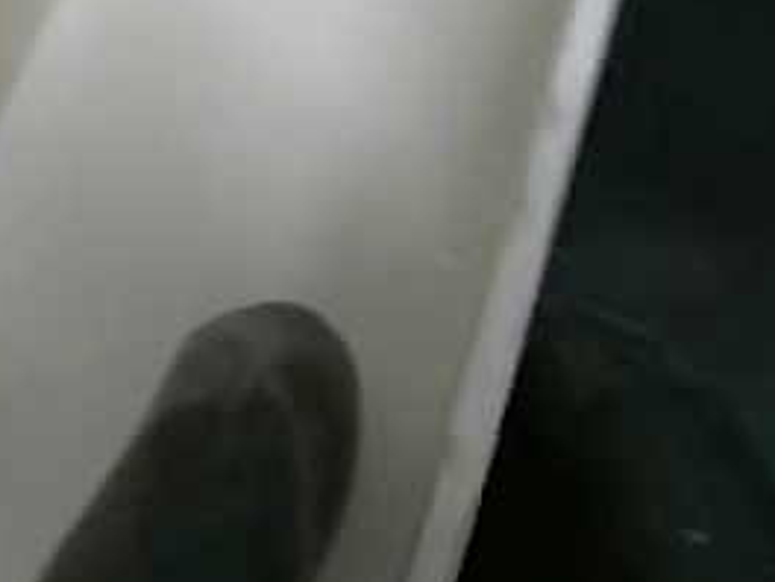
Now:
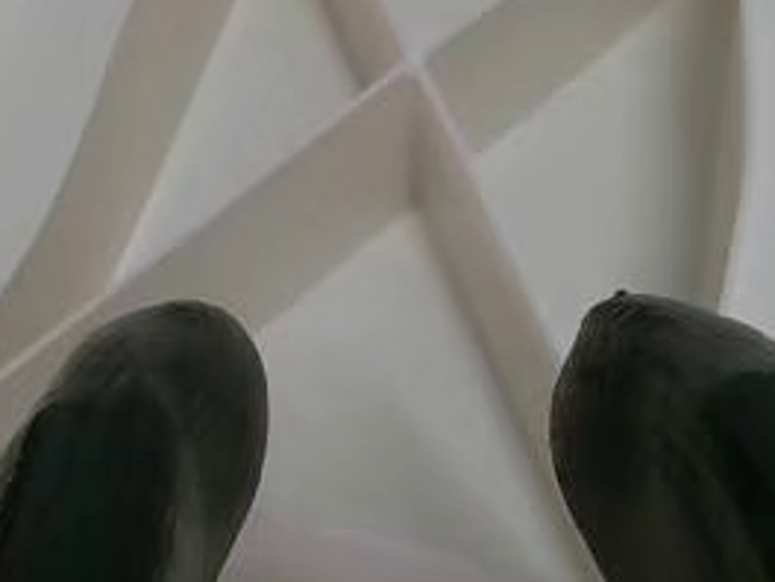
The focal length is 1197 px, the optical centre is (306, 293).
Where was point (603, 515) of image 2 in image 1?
on the gripper
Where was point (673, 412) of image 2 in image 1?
on the gripper
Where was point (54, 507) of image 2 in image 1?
on the gripper
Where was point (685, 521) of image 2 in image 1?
on the gripper
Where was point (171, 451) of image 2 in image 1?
on the gripper
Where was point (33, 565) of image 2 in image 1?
on the gripper
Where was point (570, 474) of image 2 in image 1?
on the gripper
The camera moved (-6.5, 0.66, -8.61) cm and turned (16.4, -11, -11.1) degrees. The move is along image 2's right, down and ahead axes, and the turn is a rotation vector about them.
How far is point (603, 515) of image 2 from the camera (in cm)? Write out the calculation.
In image 1: it moves with the camera, so can't triangulate
Depth ≈ 9.1 cm
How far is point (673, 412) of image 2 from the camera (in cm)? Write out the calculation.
In image 1: it moves with the camera, so can't triangulate
Depth ≈ 7.6 cm
